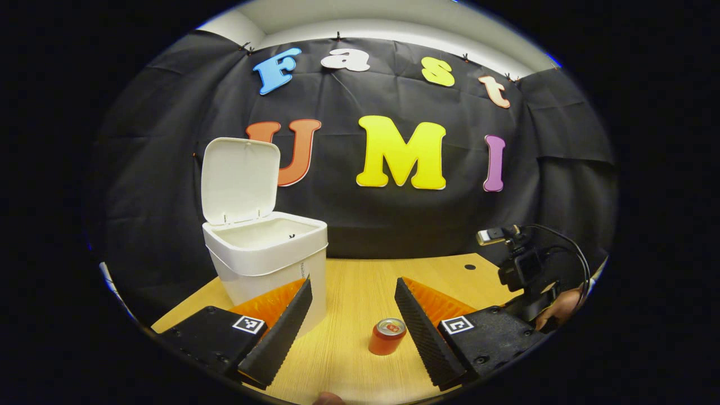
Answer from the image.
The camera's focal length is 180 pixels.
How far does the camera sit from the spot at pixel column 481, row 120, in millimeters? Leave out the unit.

577

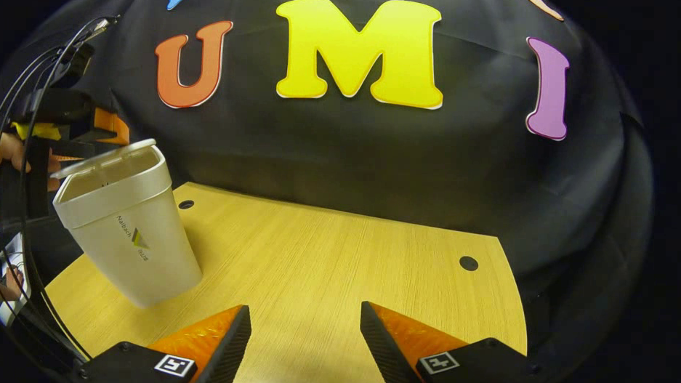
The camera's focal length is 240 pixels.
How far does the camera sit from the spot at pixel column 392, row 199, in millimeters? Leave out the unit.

602

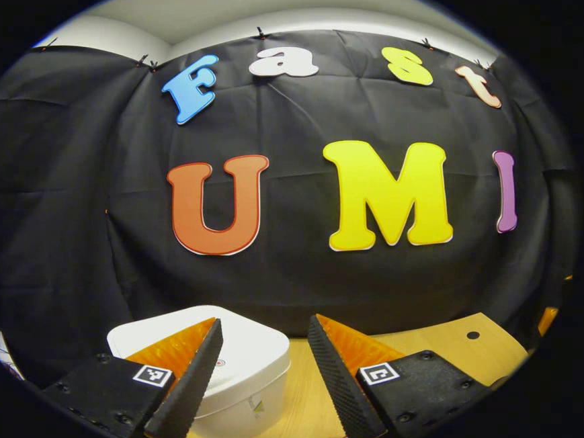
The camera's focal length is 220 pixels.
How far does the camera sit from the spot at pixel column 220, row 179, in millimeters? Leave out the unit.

515

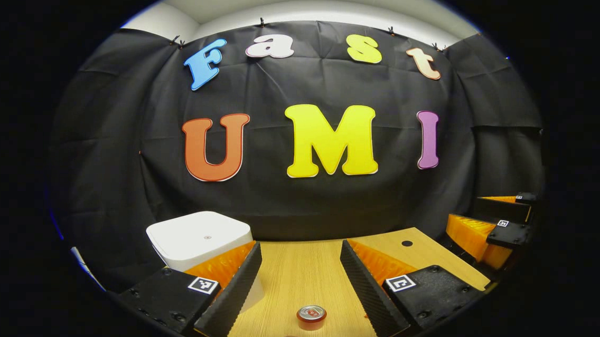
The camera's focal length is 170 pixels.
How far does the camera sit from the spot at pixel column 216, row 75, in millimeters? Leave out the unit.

569

